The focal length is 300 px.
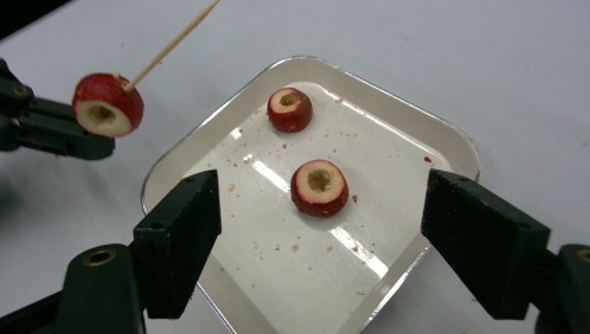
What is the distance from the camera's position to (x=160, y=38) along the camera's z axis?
0.980 feet

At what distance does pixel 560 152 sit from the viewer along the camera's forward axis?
0.160 m

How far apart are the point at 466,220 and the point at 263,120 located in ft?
0.511

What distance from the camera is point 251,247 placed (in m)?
0.166

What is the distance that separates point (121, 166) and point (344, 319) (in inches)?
7.29

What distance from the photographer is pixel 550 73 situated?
18.6cm

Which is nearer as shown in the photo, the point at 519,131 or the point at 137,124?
the point at 137,124

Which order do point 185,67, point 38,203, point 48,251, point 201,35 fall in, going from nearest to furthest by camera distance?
point 48,251 → point 38,203 → point 185,67 → point 201,35

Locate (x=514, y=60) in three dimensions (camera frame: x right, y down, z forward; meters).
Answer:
(0.145, -0.071, 0.197)

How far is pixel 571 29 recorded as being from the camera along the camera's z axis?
200 millimetres

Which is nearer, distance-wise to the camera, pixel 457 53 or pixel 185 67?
pixel 457 53

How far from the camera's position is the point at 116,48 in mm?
305

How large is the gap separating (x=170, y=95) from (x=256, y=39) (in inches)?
3.50

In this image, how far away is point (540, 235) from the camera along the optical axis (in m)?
0.063

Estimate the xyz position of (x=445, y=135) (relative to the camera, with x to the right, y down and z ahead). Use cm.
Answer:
(8.3, -1.7, 16.3)

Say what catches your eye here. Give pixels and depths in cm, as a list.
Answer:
- tray (444, 150): 16.8 cm

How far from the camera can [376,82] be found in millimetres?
211

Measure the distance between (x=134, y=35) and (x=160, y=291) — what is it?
32.5cm
